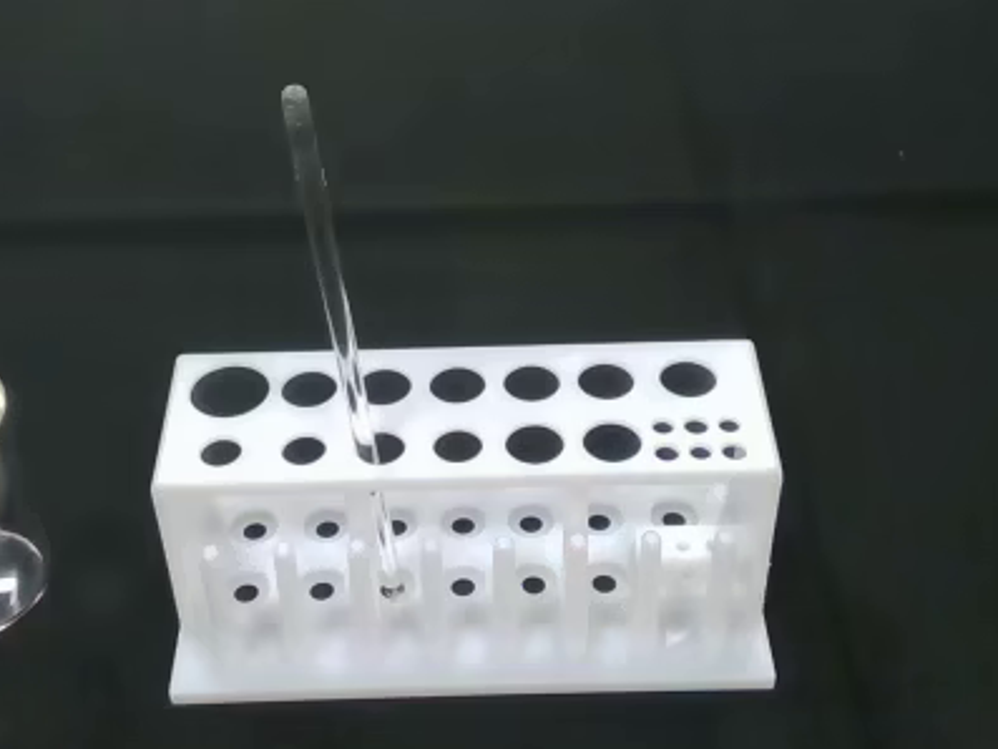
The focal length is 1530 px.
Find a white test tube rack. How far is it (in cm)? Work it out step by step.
Location: (458, 506)
Edges: (160, 529), (776, 513)
Apparent size = sqrt((776 - 160)^2 + (529 - 513)^2) = 616 px
Real size ≈ 22.6 cm
Distance = focal length * real size / apparent size = 1530 * 22.6 / 616 = 56.1 cm
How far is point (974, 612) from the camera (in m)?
0.61
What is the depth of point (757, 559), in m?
0.58
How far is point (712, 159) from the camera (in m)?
0.84
